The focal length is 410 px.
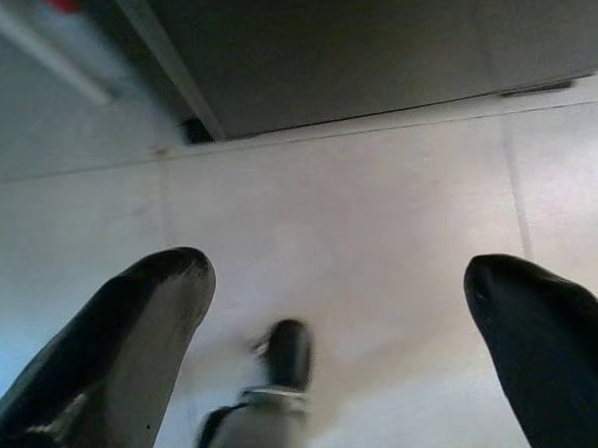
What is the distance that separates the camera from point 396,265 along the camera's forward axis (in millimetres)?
636

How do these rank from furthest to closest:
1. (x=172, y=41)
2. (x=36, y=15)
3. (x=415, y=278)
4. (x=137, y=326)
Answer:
1. (x=415, y=278)
2. (x=36, y=15)
3. (x=172, y=41)
4. (x=137, y=326)

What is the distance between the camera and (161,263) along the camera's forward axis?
0.276 feet

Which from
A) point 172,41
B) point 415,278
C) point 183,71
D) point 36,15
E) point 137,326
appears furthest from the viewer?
point 415,278

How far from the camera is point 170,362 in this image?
8.4 cm

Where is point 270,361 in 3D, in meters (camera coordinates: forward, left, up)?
(0.599, 0.041, -0.201)

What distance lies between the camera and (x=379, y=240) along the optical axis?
63.7 cm

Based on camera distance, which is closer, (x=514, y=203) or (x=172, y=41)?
(x=172, y=41)

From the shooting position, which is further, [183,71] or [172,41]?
[183,71]

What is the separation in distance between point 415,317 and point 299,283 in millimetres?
187

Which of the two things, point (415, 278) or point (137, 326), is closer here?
point (137, 326)

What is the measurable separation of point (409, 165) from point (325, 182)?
0.14 metres

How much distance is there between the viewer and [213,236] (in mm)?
643

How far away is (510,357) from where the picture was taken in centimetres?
8.4

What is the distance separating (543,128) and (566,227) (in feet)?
0.53

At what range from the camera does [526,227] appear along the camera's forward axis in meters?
0.64

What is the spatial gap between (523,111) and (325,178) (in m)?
0.34

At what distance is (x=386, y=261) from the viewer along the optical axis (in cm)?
63.6

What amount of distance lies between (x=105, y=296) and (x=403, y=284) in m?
0.60

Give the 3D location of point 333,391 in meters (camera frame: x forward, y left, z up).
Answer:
(0.630, -0.054, -0.257)

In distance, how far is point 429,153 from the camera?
0.65 meters

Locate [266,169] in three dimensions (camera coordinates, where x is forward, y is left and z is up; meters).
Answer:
(0.645, 0.050, 0.085)

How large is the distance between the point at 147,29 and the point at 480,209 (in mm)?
538
